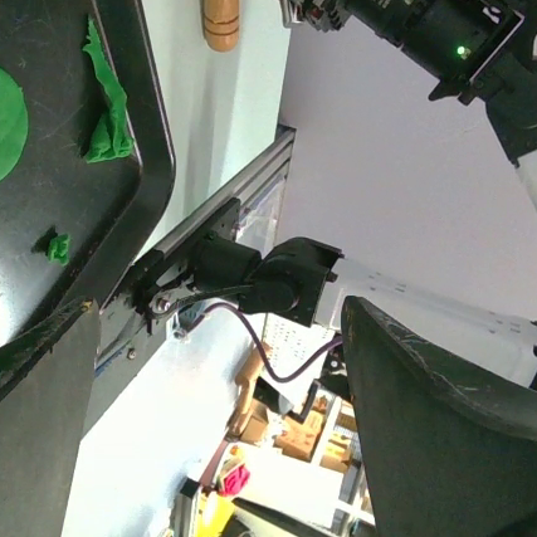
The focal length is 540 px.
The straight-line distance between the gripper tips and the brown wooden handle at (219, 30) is 34.8 centimetres.
